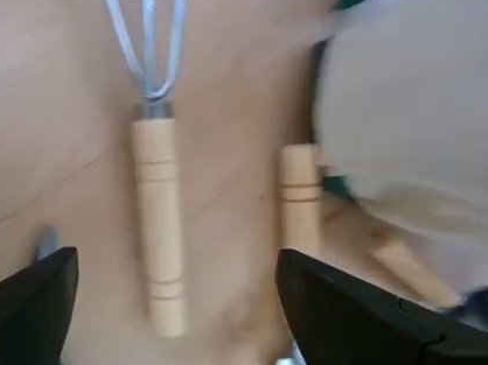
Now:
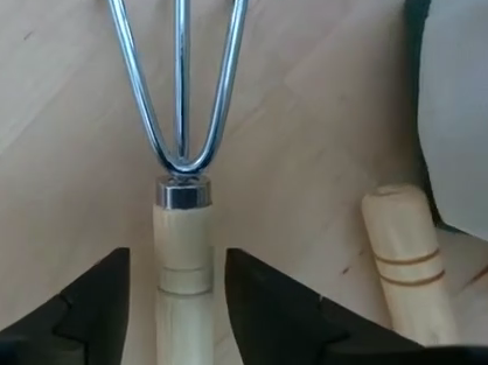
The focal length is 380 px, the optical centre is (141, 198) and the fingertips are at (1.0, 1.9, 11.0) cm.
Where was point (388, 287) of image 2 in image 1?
[284, 204]
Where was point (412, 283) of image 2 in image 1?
[301, 200]
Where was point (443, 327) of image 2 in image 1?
[313, 230]
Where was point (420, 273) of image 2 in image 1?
[307, 194]
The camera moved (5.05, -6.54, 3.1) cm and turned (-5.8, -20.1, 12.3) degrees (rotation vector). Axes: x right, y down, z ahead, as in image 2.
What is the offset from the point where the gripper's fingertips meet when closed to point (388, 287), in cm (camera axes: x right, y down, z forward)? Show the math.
Match in image 1: (284, 204)
Lens distortion: small
With the camera's turn undone = (284, 204) rotated by (5.8, 20.1, -12.3) degrees = (462, 107)
Shift in y = 107 - 287 = -180 px
Pixels from centre = 107 - 198 = -91 px
Depth = (focal length * move down - pixels from centre * move ahead) / shift = (380 * (-6.54) - (-91) * 3.1) / (-180) = (-2485.2 - (-282.1)) / (-180) = -2203.1 / (-180) = 12.2 cm
Right of the camera = (x - centre x) * depth / focal length = (388 - 141) * 12.2 / 380 = 7.9 cm
Down from the camera = (y - centre y) * depth / focal length = (287 - 198) * 12.2 / 380 = 2.9 cm
Offset = (right, down, depth) - fingertips = (7.9, 2.9, 12.2) - (1.0, 1.9, 11.0) = (6.9, 1.0, 1.2) cm
Between the fingers? no
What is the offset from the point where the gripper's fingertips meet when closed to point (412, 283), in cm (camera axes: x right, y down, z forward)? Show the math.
Match in image 1: (301, 200)
Lens distortion: small
With the camera's turn undone = (301, 200) rotated by (5.8, 20.1, -12.3) degrees = (487, 96)
Shift in y = 96 - 283 = -187 px
Pixels from centre = 96 - 198 = -102 px
Depth = (focal length * move down - pixels from centre * move ahead) / shift = (380 * (-6.54) - (-102) * 3.1) / (-187) = (-2485.2 - (-316.2)) / (-187) = -2169 / (-187) = 11.6 cm
Right of the camera = (x - centre x) * depth / focal length = (412 - 141) * 11.6 / 380 = 8.3 cm
Down from the camera = (y - centre y) * depth / focal length = (283 - 198) * 11.6 / 380 = 2.6 cm
Offset = (right, down, depth) - fingertips = (8.3, 2.6, 11.6) - (1.0, 1.9, 11.0) = (7.3, 0.7, 0.6) cm
Between the fingers? no
